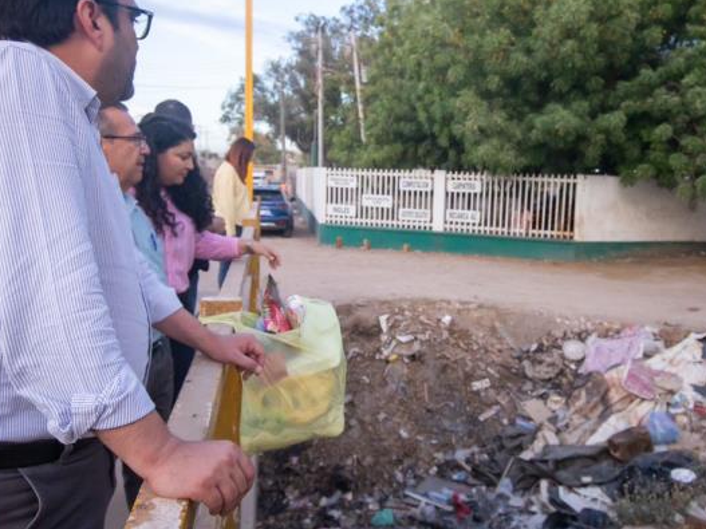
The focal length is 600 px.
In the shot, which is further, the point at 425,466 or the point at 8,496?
the point at 425,466

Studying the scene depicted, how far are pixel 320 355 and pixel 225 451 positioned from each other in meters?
1.51

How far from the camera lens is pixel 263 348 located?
87.5 inches

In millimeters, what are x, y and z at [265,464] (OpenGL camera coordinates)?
(-668, -1586, -5028)

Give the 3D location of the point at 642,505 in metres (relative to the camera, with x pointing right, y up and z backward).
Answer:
(1.79, -1.48, -3.63)

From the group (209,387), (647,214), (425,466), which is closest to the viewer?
(209,387)

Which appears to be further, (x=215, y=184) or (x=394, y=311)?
(x=394, y=311)

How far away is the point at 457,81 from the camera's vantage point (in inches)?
435

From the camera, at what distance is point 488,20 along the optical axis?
10.6 metres

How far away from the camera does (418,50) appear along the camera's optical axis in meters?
11.9

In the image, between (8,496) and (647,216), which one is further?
(647,216)

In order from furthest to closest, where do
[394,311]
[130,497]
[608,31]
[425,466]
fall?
[608,31] → [394,311] → [425,466] → [130,497]

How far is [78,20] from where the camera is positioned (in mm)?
1232

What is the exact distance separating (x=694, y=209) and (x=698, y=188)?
254 centimetres

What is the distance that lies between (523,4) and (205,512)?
10424mm

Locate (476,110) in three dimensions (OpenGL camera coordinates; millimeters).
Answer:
(2199, 2724, -10345)

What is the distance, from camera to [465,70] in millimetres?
10832

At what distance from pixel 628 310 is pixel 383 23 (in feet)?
37.6

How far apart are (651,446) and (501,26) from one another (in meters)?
8.23

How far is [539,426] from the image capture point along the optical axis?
561cm

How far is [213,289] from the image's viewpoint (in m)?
6.66

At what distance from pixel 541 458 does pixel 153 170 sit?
146 inches

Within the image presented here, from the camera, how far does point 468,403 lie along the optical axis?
5954mm
